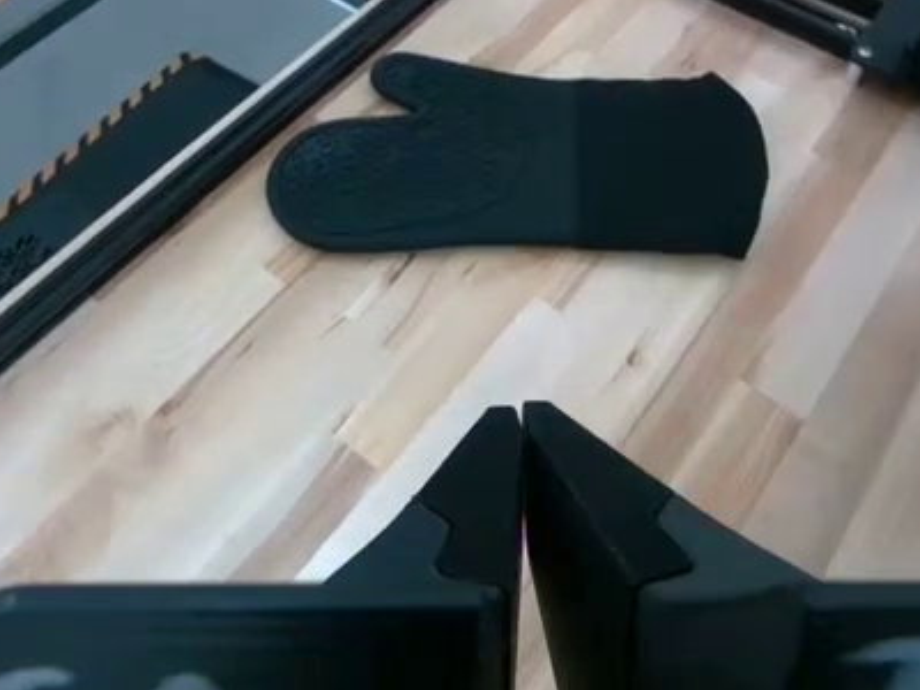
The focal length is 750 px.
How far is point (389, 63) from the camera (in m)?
0.571
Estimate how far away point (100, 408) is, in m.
0.450
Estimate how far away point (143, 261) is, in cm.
50.1
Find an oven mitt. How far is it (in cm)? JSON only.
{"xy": [603, 164], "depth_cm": 51.3}
